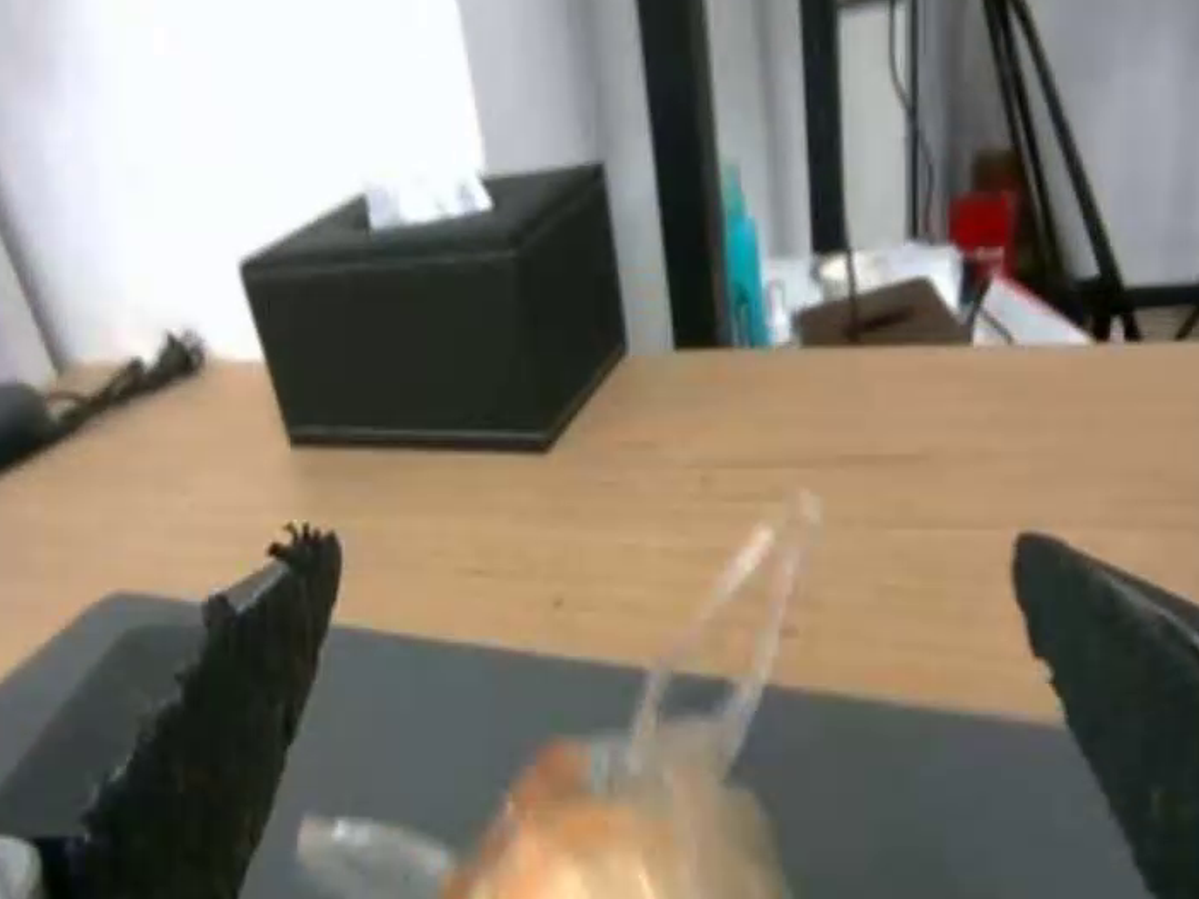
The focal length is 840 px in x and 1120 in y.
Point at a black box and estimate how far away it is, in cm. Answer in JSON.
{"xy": [456, 332], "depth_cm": 47.1}
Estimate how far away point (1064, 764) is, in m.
0.250
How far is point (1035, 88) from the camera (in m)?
2.272
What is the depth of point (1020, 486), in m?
0.363
